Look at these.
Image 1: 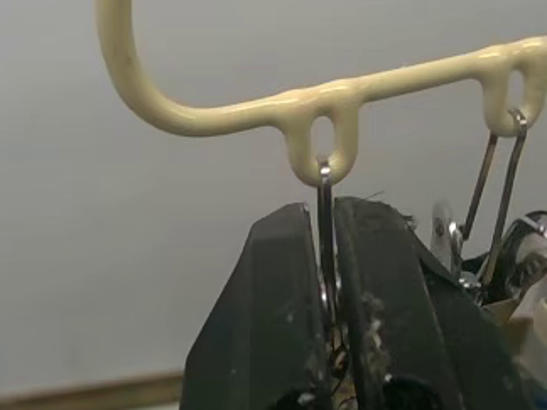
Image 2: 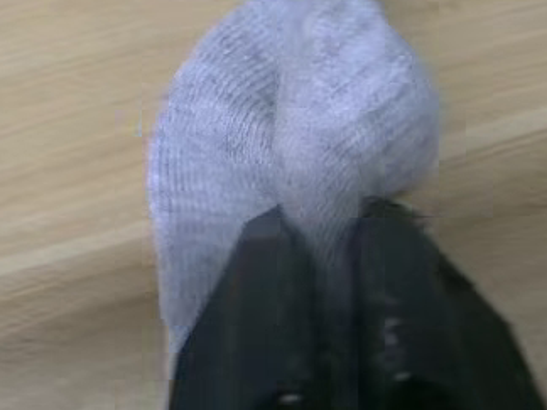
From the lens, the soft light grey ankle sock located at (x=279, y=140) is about 98 mm away.
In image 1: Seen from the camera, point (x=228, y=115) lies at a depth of 112 mm.
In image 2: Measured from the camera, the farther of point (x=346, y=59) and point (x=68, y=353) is point (x=68, y=353).
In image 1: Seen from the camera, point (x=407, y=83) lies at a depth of 125 mm.
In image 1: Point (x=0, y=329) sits 734 mm from the camera.
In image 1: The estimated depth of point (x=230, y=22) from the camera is 625 mm.
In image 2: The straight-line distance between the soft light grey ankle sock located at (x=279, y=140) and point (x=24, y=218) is 65 mm.
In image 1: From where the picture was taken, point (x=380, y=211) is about 93 mm away.
